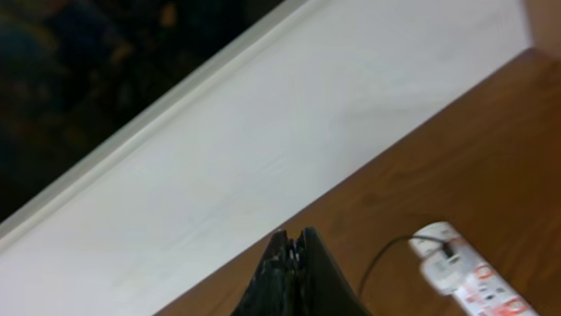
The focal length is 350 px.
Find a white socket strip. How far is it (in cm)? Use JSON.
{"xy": [496, 306], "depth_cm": 46.1}
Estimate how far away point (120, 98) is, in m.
1.827
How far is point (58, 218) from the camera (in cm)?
61.9
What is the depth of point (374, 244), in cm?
63.8
